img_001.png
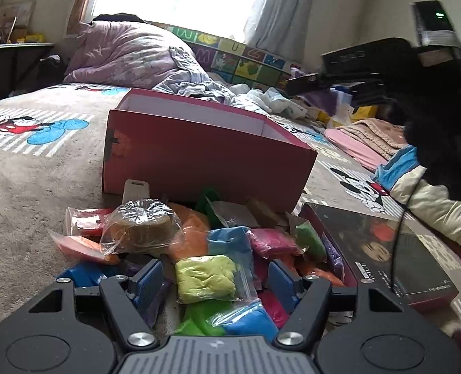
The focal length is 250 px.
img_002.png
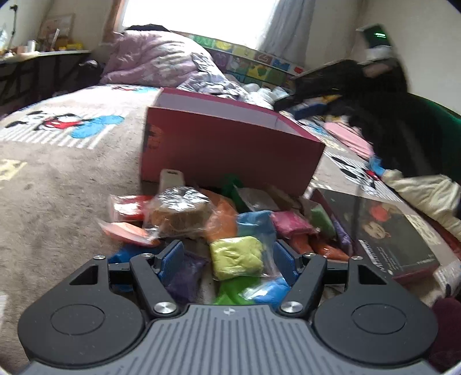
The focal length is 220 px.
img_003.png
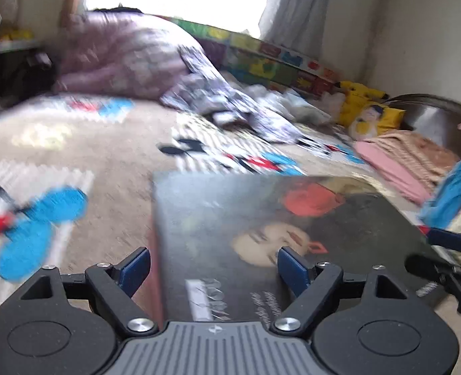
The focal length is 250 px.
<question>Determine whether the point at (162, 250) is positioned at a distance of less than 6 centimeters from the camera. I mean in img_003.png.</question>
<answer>Nope.</answer>
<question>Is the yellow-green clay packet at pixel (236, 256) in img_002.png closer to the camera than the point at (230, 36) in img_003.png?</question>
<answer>Yep.</answer>
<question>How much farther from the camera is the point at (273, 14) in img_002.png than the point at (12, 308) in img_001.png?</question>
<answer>115.2 centimeters.</answer>
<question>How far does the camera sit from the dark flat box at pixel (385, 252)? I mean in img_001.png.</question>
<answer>31.2 centimeters.</answer>
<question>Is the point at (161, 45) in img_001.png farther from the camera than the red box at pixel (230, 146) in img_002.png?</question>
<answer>Yep.</answer>
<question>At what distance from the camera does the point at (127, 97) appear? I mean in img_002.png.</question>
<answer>70.6 centimeters.</answer>
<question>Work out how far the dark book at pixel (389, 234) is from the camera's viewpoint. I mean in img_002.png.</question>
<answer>29.6 centimeters.</answer>
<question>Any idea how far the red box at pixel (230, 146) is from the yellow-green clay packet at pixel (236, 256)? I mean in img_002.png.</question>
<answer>15.2 centimeters.</answer>
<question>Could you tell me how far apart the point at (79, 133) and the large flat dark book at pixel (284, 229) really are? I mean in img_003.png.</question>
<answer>52.8 centimeters.</answer>
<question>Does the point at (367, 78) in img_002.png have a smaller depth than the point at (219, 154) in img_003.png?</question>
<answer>Yep.</answer>
